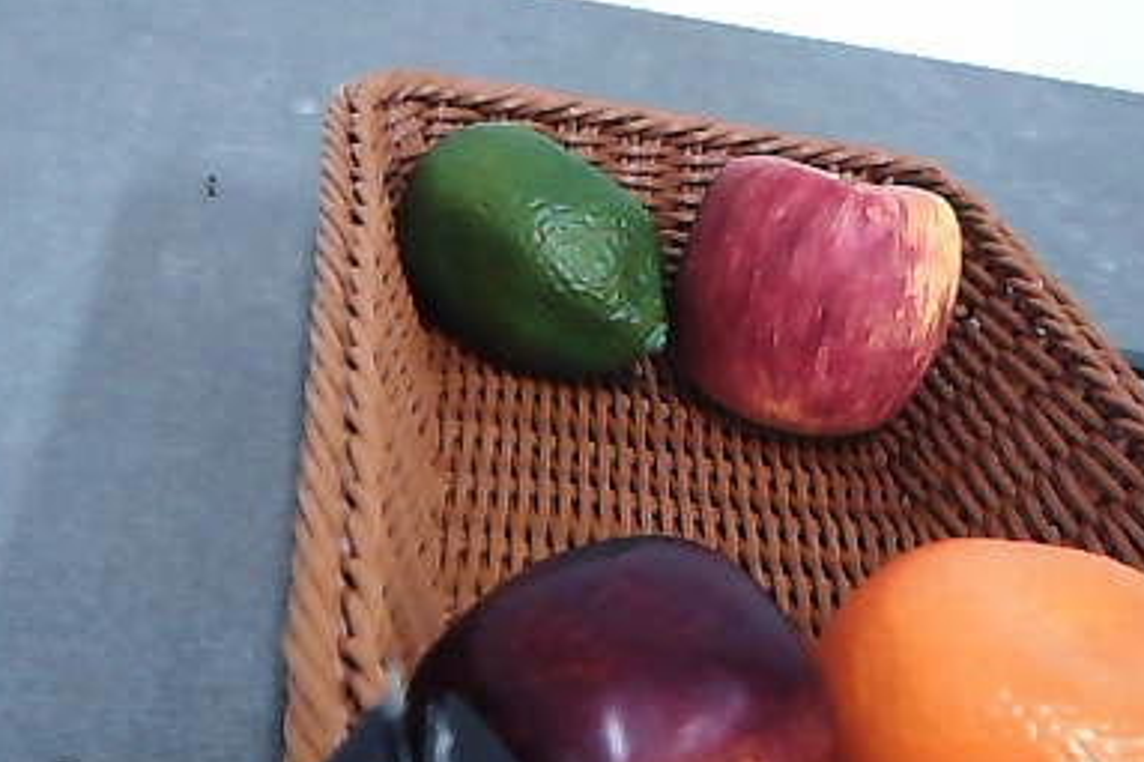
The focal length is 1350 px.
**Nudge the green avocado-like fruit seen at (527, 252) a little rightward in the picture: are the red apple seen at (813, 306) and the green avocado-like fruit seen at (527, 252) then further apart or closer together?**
closer together

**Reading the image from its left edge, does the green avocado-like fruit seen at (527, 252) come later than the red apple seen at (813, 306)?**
no

